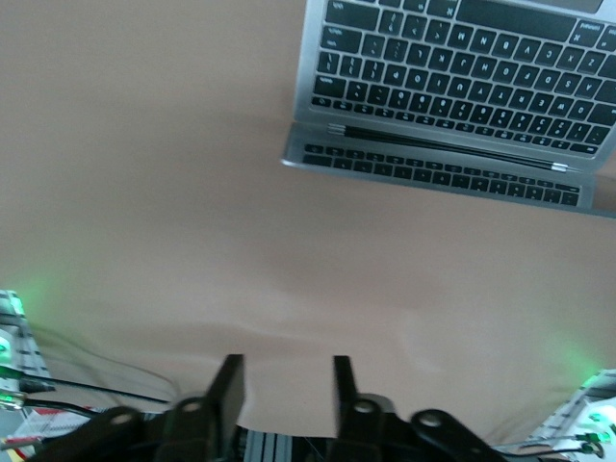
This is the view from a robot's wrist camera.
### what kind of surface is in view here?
a plain tan or beige surface

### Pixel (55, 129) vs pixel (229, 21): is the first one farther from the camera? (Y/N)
Y

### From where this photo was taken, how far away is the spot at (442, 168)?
339 millimetres

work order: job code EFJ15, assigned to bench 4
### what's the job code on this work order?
EFJ15

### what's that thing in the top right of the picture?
an open laptop

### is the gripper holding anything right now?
no, it's empty

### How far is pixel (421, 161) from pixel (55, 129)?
341 millimetres

